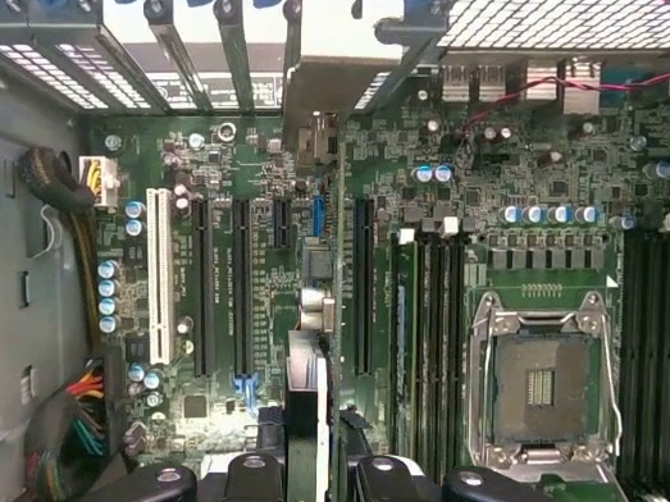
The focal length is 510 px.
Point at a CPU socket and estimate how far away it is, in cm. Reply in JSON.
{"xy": [541, 411], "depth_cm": 26.6}
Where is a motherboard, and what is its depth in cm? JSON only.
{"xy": [473, 268], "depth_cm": 26.2}
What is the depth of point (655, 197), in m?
0.262
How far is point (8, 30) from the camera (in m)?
0.147
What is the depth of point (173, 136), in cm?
25.4
